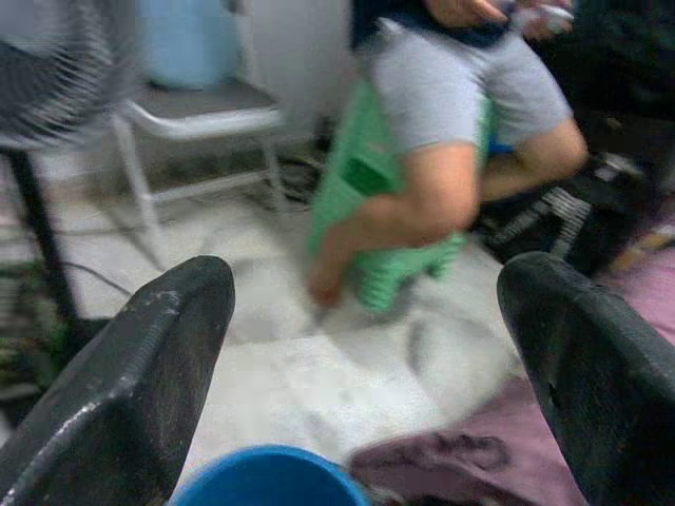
If I'm looking through this camera, how far away is point column 324, row 300? Round it. Don't use digits.
Answer:
Forty-four inches.
how far apart point column 332, row 179 and point column 335, row 479
Round it. Don't use digits.
Answer:
Twenty-nine inches.
Is point column 350, row 412 less than 60 inches from the camera? (Y/N)
Answer:
Y.
Quick one: depth of point column 335, row 479? Round it. Don't use digits.
Answer:
Twenty-two inches.
the camera and point column 344, row 326 more than 90 inches apart? (Y/N)
Answer:
N.
depth of point column 332, row 179
Round it. Don't use digits.
Answer:
Forty-four inches.
